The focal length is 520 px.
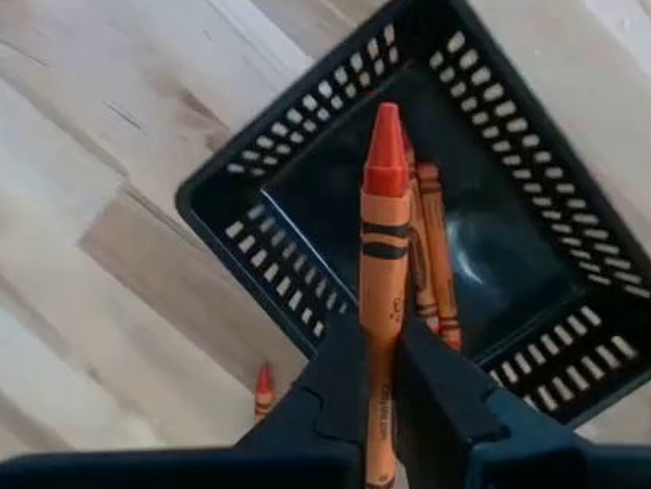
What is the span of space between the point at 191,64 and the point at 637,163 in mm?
191

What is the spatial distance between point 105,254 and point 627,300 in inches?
8.73

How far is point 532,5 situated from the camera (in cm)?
20.3

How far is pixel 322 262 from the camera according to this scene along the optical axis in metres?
0.230

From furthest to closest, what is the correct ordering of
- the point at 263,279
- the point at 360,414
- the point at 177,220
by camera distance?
the point at 177,220
the point at 263,279
the point at 360,414

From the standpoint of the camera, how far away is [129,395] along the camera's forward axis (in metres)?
0.255

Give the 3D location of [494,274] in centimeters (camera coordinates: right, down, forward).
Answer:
(7.5, 1.3, 22.6)

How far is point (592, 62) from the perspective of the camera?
0.676ft

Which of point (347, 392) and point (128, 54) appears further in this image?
point (128, 54)

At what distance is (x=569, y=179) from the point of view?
0.171m

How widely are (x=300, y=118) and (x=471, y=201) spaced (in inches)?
3.25

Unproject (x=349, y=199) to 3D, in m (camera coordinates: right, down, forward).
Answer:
(0.011, -0.019, 0.223)

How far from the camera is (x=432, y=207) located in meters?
0.213

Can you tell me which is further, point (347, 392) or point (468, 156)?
point (468, 156)

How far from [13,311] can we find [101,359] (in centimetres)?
4.7

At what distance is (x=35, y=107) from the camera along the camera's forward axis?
227 millimetres

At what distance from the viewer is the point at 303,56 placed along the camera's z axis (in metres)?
0.214
